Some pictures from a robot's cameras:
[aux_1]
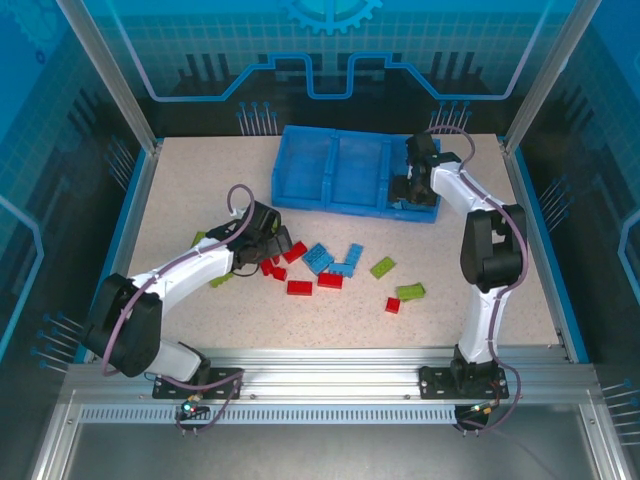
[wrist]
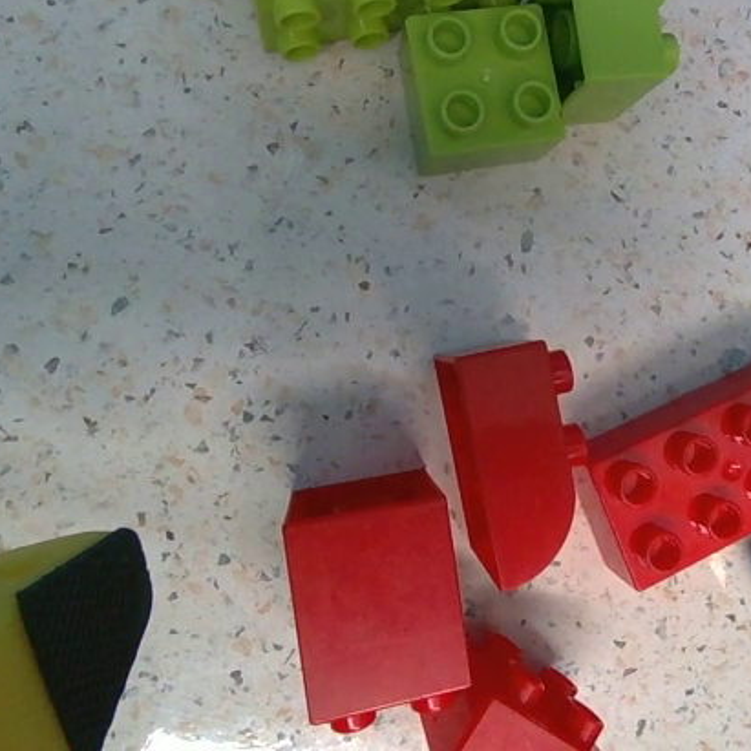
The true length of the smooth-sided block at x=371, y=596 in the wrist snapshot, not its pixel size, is 4 cm.
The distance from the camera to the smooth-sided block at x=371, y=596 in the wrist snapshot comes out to 13 cm.
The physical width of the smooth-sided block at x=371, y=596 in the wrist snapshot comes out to 3 cm.
